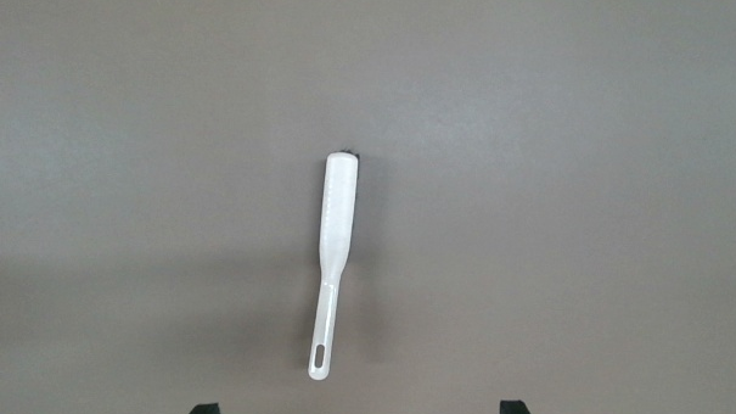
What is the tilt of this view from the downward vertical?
4°.

